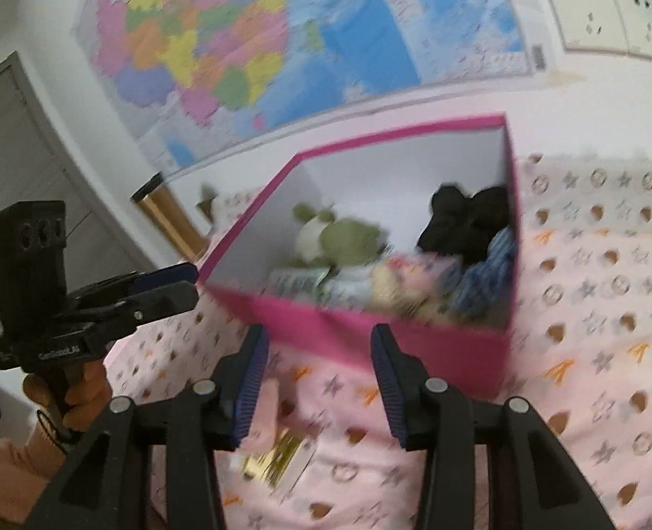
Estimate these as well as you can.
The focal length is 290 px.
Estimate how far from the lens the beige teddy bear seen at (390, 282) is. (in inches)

About 8.8 inches.

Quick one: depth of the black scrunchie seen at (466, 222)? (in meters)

0.255 meters from the camera.

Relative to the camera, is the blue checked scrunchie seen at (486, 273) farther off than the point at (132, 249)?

no

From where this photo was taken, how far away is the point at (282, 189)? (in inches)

The depth is 15.2 inches.

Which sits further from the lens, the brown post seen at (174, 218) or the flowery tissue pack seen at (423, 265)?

That's the brown post.

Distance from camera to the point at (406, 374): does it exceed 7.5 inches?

no

